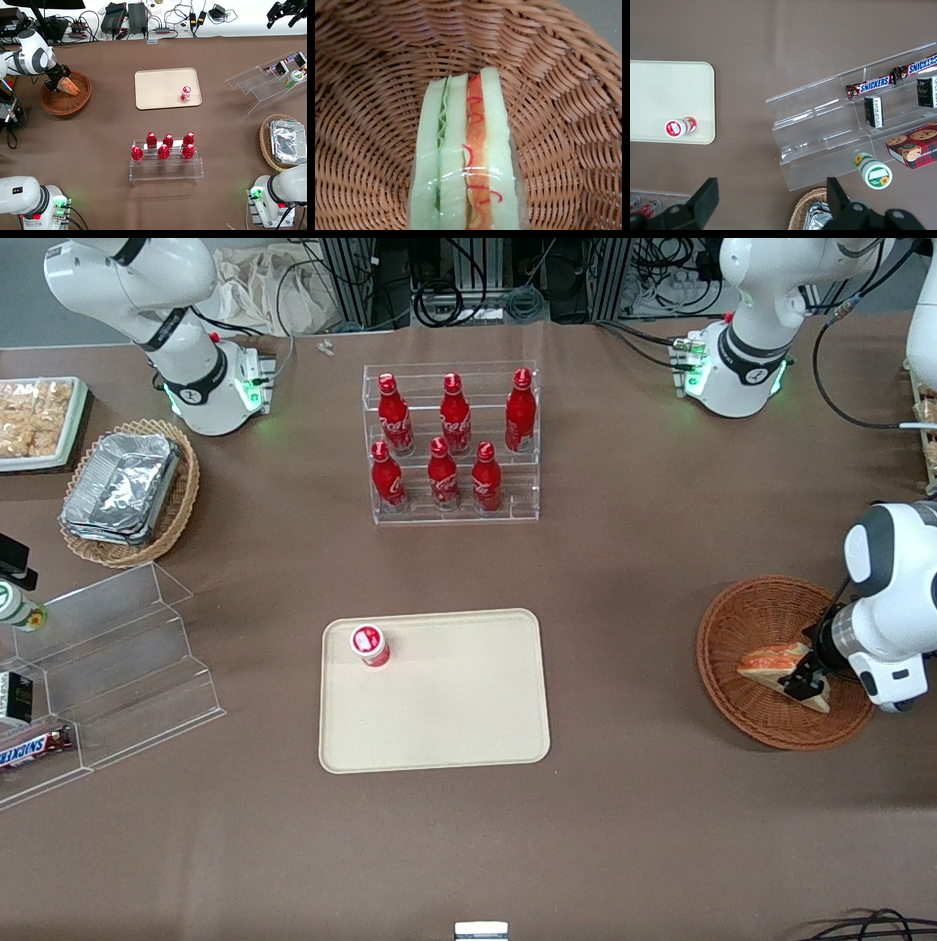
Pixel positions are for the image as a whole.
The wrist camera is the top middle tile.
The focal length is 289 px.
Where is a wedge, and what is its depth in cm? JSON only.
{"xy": [464, 205], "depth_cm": 13.1}
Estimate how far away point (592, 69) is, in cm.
15.8
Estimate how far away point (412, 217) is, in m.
0.134
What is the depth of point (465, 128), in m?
0.156
